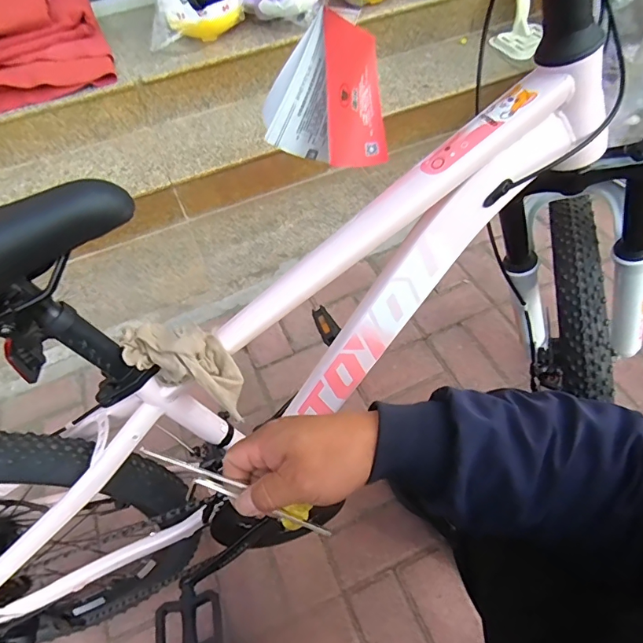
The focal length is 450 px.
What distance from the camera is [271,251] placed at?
1.310 m

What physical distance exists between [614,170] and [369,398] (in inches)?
27.15

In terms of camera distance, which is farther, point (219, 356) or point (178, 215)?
point (178, 215)

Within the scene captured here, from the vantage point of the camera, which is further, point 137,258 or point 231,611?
point 137,258

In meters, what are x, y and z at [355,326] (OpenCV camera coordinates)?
(0.038, 0.006, 0.504)

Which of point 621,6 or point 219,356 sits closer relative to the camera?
point 219,356

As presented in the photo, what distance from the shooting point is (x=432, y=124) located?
56.15 inches

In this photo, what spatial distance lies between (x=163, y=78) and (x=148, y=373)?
1157 mm

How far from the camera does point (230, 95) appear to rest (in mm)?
1411

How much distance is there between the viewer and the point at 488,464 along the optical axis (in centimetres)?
33.3

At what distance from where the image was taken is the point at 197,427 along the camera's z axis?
0.522 meters

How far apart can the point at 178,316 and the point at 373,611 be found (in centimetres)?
80.5

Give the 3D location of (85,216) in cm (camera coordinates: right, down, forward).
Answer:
(-17.6, -7.8, 33.7)

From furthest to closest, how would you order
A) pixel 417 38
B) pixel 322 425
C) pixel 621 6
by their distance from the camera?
pixel 417 38 → pixel 621 6 → pixel 322 425

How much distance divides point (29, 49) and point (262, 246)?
0.787 m

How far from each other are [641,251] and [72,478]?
69.6cm

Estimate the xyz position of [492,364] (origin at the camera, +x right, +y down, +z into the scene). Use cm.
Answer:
(38.7, 9.7, 102.2)

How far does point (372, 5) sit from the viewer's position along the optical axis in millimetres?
1377

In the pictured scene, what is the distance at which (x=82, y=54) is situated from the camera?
1.247 metres

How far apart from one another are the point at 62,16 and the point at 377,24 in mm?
900

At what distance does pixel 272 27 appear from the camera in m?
1.327

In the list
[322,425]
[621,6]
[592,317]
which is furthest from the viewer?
[621,6]

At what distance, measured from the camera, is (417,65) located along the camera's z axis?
4.877 feet
